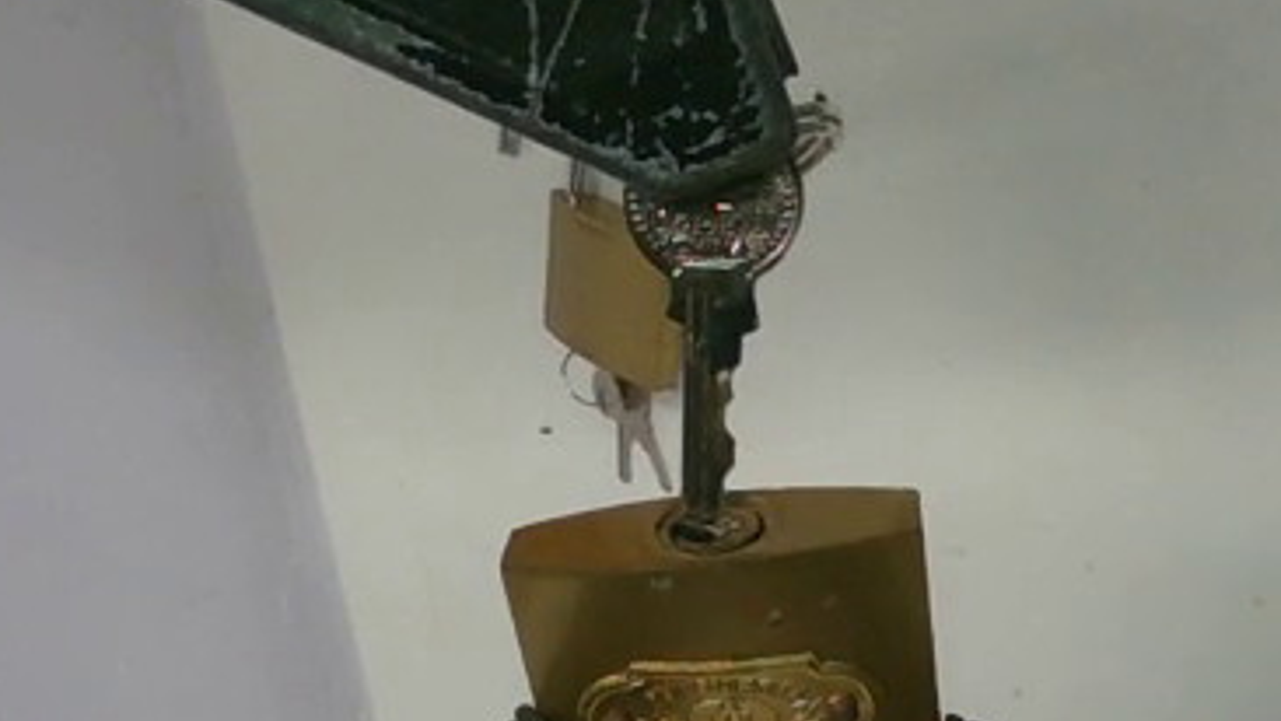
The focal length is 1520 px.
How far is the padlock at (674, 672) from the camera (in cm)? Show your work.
Actual span ≈ 3.6 cm
Endpoints: (529, 687), (933, 647)
Apparent span = √((933 - 529)² + (687 - 647)²) = 406 px
Distance from the camera = focal length · actual span / apparent span = 1520 · 3.6 / 406 = 13.5 cm
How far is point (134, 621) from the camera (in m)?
0.721
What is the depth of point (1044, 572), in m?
0.416
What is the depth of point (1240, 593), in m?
0.372
